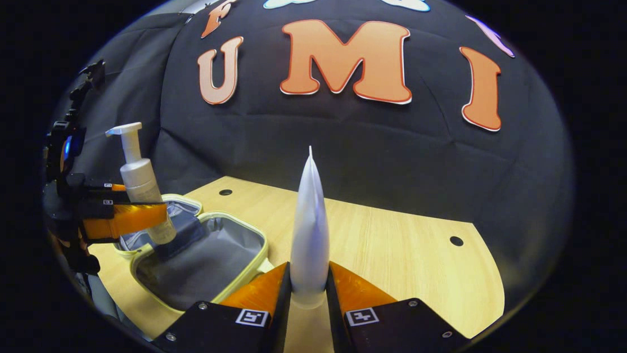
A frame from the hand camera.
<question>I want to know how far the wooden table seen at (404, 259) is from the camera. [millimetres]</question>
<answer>367 millimetres</answer>
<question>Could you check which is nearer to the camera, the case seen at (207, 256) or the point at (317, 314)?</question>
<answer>the point at (317, 314)</answer>
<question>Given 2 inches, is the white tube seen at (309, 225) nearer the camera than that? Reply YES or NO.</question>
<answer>NO</answer>
